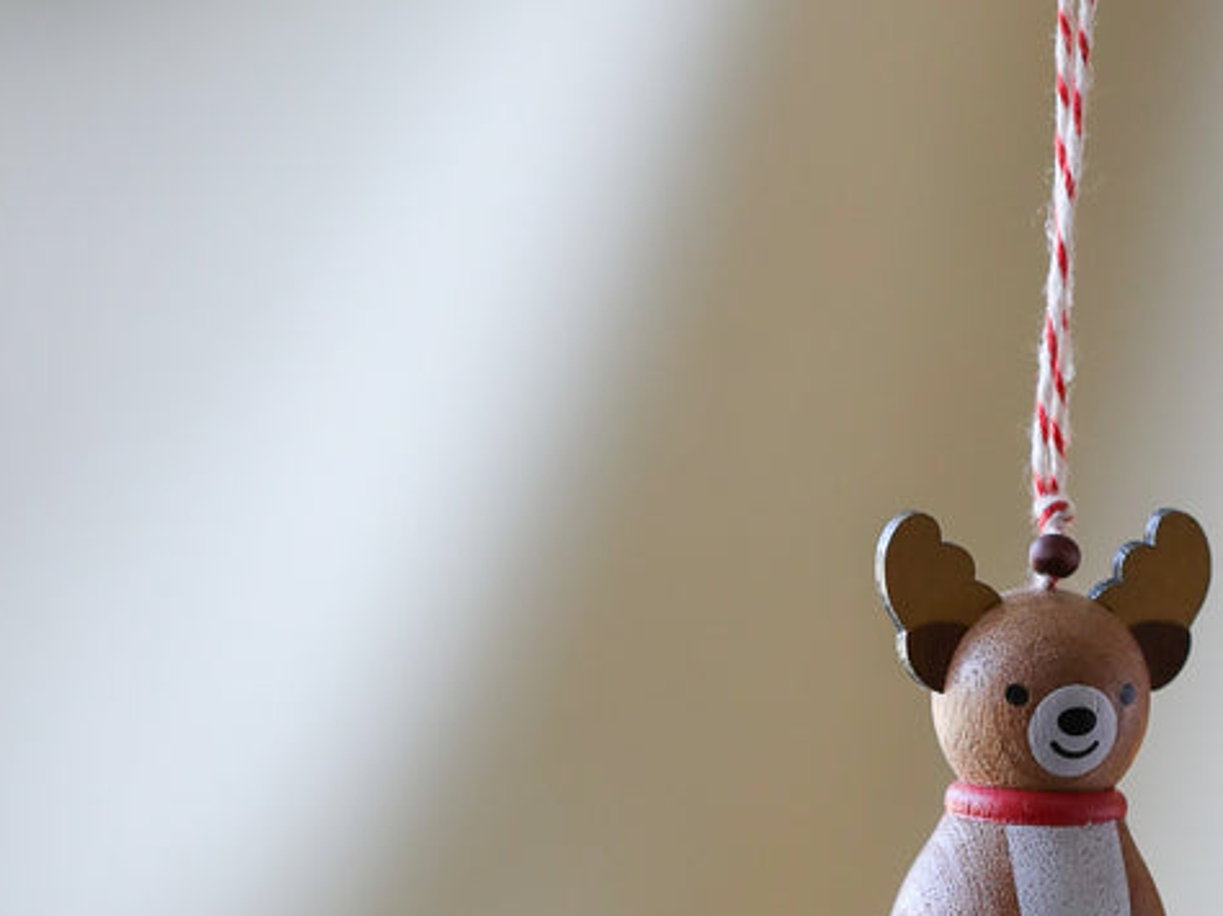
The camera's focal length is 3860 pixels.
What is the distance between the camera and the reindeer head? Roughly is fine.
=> Approx. 41 centimetres.
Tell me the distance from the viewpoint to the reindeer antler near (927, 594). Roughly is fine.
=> Approx. 41 centimetres.
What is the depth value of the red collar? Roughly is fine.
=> Approx. 42 centimetres.
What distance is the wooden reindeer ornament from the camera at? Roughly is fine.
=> Approx. 42 centimetres.
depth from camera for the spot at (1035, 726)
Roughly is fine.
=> Approx. 41 centimetres.
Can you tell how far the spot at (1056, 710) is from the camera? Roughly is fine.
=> Approx. 41 centimetres.
